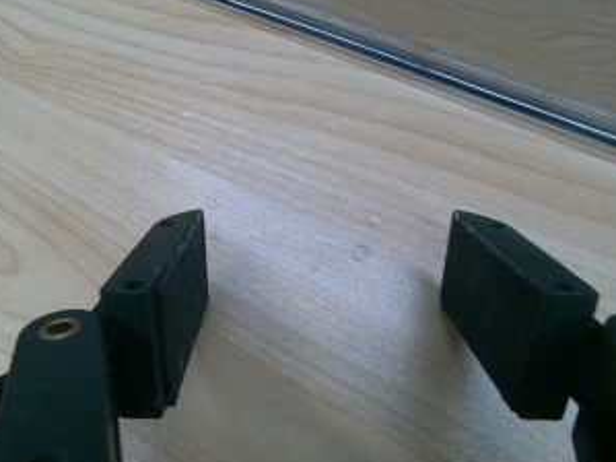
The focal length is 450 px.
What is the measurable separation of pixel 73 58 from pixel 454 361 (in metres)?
0.146

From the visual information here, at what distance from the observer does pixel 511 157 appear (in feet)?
0.422

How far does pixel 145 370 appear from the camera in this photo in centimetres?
6.5

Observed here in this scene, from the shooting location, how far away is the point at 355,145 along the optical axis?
129mm

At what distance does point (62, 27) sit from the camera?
15.2cm

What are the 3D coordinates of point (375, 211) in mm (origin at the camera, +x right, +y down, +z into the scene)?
(18, -5, 119)

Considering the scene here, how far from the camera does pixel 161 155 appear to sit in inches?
4.95

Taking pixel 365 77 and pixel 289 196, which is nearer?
pixel 289 196

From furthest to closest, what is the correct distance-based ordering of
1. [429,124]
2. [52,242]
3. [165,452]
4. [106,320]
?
1. [429,124]
2. [52,242]
3. [165,452]
4. [106,320]

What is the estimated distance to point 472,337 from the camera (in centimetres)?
8.2

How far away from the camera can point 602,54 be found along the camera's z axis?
150 millimetres

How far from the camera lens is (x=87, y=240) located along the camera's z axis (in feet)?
0.367

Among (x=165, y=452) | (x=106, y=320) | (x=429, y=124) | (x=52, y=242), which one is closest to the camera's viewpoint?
(x=106, y=320)

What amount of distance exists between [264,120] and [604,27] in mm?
123

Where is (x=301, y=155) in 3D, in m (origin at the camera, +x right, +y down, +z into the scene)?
(-0.002, -0.021, 0.127)

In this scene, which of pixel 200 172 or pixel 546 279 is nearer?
pixel 546 279

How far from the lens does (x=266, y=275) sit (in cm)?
10.9

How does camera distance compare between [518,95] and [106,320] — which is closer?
[106,320]

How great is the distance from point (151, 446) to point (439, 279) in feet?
0.244

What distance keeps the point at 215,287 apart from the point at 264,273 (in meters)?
0.012

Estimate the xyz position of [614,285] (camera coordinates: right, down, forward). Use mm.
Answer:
(74, 13, 111)

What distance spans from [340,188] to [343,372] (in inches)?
1.91

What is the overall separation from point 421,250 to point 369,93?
0.179ft
